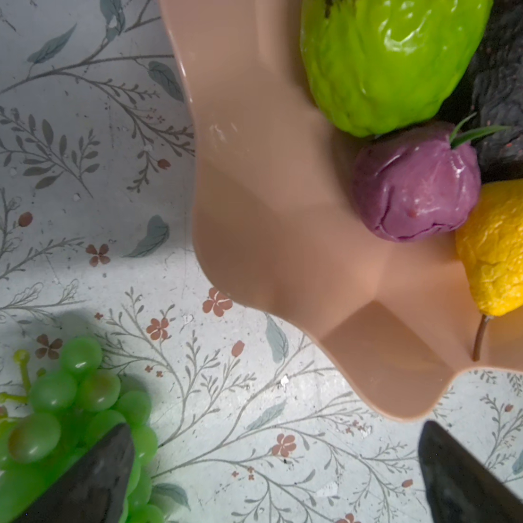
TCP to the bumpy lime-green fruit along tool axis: 0.07 m.
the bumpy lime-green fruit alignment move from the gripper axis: Right by 0.04 m; up by 0.10 m.
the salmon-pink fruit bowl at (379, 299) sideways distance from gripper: Right by 0.06 m.
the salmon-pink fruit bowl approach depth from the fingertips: 0.08 m.
